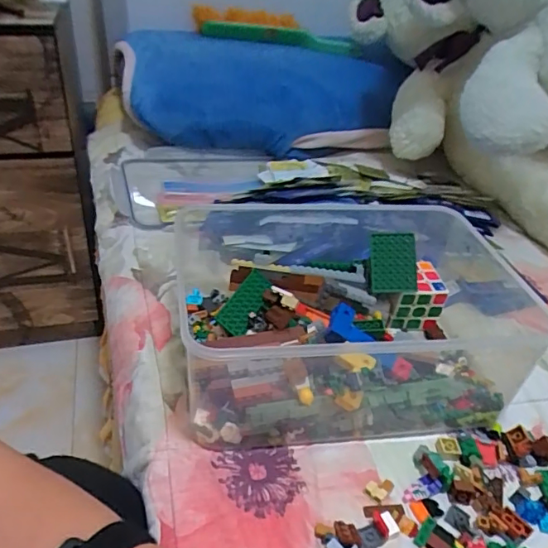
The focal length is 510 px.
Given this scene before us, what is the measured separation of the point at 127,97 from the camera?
90.6 centimetres

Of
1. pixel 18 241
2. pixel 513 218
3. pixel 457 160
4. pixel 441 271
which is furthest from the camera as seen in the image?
pixel 18 241

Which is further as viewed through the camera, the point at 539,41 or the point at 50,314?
the point at 50,314

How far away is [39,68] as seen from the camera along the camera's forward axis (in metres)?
0.859

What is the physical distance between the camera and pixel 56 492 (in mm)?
293

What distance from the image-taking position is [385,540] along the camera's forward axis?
14.43 inches

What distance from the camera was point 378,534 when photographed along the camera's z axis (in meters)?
0.371

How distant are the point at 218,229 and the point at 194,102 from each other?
0.327 meters

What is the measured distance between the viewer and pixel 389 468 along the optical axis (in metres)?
0.423

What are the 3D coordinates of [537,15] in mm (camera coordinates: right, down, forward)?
(347, -341, 669)

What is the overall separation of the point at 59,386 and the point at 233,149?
62.7 centimetres

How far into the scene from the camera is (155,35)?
1062 mm

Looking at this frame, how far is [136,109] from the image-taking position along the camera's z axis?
2.999ft

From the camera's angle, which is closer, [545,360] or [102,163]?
[545,360]

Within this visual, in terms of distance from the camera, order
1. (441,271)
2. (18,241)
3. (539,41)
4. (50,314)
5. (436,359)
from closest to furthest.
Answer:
1. (436,359)
2. (441,271)
3. (539,41)
4. (18,241)
5. (50,314)

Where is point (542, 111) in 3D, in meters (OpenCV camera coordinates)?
(0.331, -0.200, 0.626)

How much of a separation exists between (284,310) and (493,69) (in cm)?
44.1

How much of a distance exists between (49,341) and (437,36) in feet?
3.312

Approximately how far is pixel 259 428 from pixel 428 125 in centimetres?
62.4

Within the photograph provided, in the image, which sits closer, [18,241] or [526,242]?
[526,242]

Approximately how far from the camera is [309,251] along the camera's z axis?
24.12 inches

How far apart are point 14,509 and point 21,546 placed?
0.025 meters

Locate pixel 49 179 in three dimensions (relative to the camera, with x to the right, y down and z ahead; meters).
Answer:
(-0.418, -0.176, 0.947)
